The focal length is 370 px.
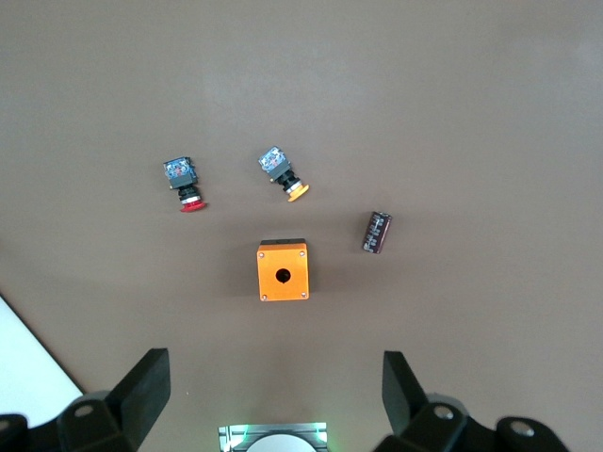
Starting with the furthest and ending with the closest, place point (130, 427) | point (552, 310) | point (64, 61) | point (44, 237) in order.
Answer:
point (552, 310) → point (44, 237) → point (64, 61) → point (130, 427)

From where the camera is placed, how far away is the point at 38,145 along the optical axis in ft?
1.77

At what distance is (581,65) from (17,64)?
2.674 feet

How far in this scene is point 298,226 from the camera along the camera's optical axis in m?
0.58

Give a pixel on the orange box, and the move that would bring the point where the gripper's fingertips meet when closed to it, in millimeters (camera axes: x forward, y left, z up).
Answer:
(283, 270), offset (375, 20, -4)

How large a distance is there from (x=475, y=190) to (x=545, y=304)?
0.24 metres

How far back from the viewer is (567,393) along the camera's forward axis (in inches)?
25.92

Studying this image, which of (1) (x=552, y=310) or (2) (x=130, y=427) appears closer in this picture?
(2) (x=130, y=427)

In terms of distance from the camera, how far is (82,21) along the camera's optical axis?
1.650 ft

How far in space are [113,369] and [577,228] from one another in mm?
815

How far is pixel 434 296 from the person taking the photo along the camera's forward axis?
609 millimetres

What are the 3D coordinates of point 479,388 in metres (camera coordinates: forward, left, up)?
(0.653, -0.316, -0.291)

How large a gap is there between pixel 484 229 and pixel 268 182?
353mm

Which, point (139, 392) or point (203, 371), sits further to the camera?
point (203, 371)

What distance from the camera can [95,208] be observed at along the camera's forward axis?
56.3 cm

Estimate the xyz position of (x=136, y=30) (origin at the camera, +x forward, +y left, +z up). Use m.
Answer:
(0.507, 0.236, 0.277)

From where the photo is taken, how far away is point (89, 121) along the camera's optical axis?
53.4 centimetres

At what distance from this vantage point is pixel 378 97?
1.755 feet
